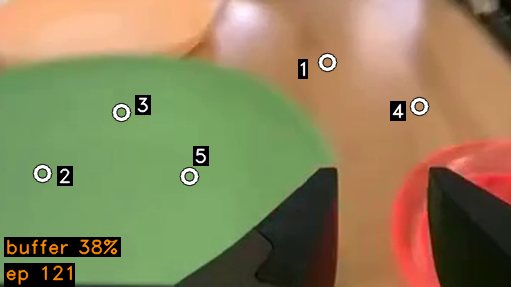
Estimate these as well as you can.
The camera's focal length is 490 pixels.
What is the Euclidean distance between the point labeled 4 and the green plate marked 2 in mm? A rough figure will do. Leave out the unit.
246
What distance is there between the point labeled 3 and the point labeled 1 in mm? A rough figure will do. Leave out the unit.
176
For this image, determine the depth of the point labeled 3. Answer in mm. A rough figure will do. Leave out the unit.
305
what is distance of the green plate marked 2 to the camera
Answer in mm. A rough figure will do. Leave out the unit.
281
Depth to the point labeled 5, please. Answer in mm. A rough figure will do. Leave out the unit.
272
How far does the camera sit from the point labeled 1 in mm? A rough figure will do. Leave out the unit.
403
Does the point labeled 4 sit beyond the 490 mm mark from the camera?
no
